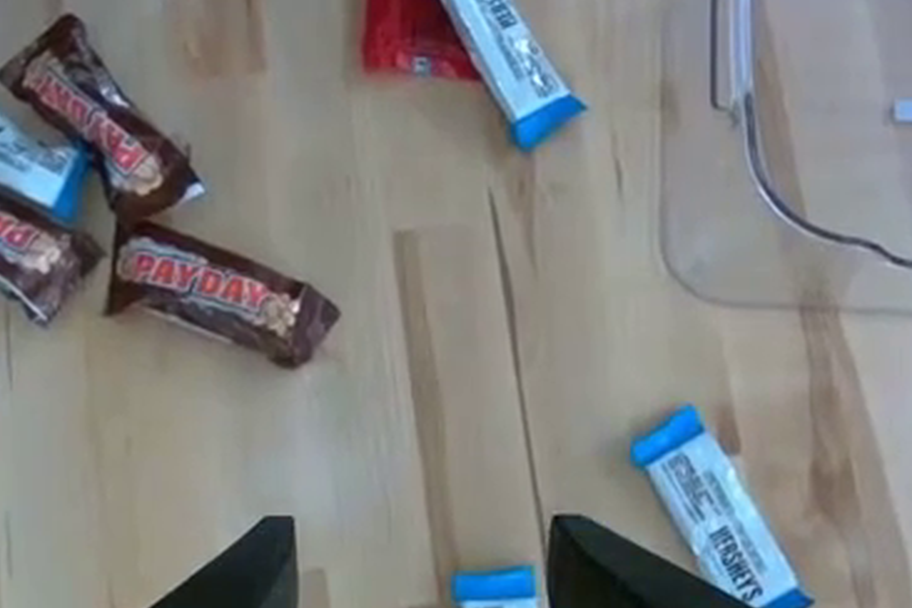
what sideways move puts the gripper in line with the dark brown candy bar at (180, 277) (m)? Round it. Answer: Left by 0.09 m
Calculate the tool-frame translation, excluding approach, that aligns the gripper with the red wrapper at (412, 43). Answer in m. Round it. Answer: Right by 0.01 m and up by 0.09 m
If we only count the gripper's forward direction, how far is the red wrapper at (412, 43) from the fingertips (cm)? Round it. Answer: 29 cm
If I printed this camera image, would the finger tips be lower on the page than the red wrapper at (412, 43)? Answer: Yes
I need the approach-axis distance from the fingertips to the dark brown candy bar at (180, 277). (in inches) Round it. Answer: 9 in
